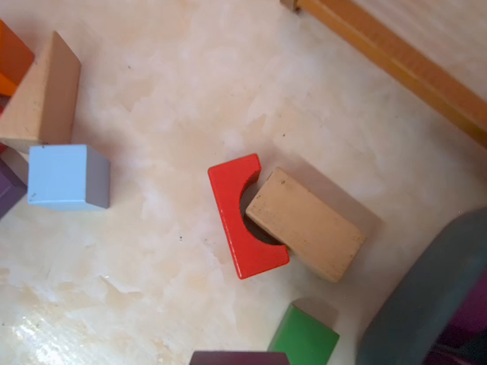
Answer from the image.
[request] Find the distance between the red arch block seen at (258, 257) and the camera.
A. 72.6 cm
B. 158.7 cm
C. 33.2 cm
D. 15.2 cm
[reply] D.
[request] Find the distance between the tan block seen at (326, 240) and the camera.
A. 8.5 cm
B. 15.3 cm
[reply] B.
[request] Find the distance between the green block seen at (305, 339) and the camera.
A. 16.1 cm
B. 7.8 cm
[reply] A.
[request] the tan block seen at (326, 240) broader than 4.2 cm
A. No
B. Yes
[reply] A.
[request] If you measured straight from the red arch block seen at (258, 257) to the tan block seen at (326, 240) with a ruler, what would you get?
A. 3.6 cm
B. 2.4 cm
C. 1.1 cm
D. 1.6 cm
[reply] A.
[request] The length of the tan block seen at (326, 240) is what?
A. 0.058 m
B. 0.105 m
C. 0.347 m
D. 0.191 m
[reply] A.
